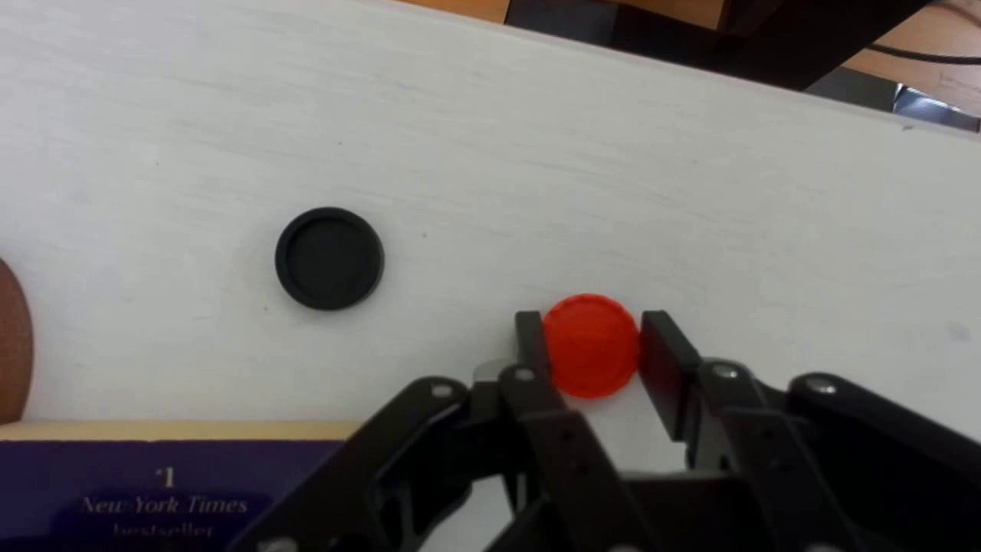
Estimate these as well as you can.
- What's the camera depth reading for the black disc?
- Its depth is about 171 millimeters.
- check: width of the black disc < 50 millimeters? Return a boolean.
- True
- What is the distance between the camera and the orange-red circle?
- 167 millimeters, roughly.
